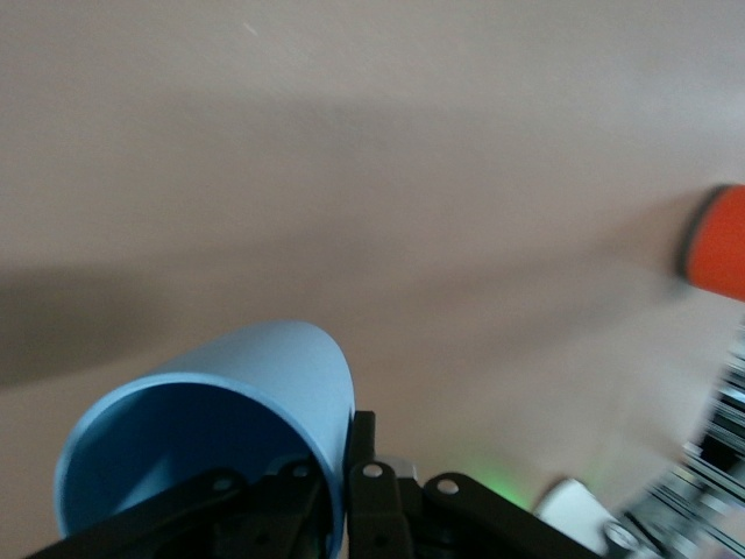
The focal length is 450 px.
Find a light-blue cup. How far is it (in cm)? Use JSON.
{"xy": [262, 395], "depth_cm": 11.4}
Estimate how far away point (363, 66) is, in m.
0.326
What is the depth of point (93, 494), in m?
0.129
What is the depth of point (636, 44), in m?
0.488
